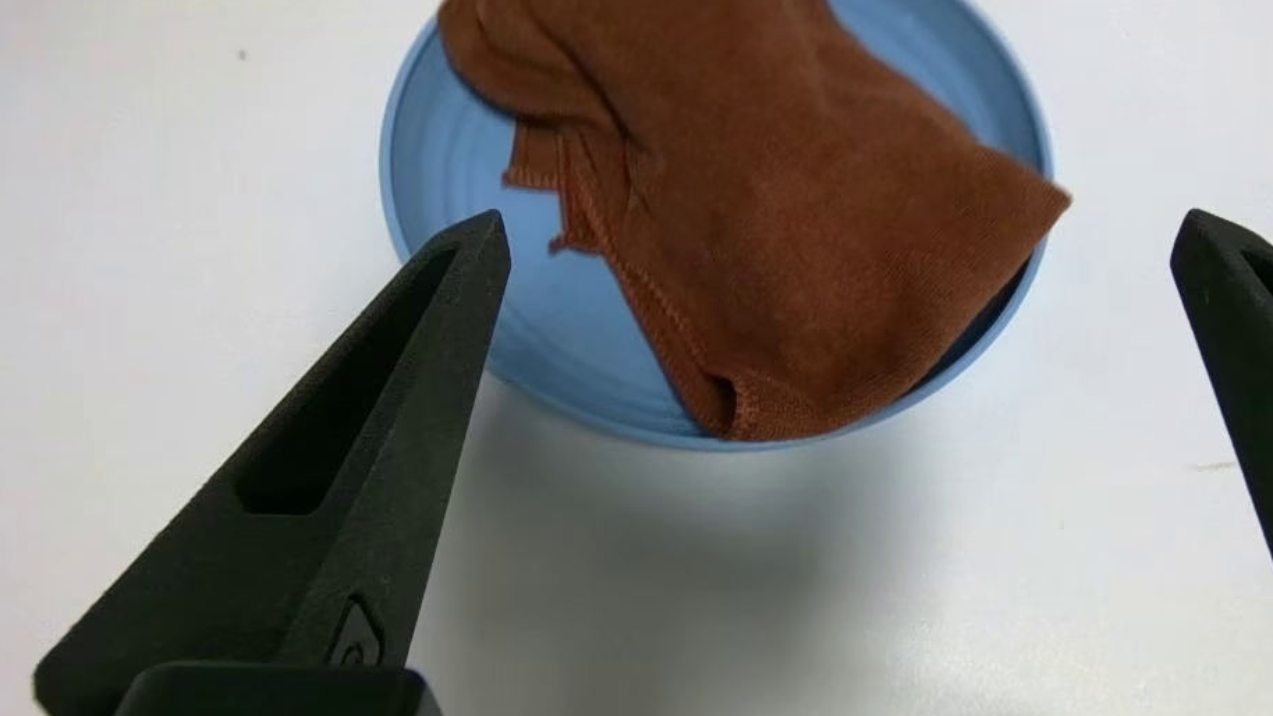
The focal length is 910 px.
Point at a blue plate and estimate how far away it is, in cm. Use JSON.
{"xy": [568, 344], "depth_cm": 25.8}
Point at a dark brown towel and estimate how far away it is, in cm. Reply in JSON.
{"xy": [811, 226], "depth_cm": 23.1}
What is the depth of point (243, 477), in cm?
7.6
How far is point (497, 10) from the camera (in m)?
0.262
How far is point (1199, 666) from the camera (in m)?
0.235
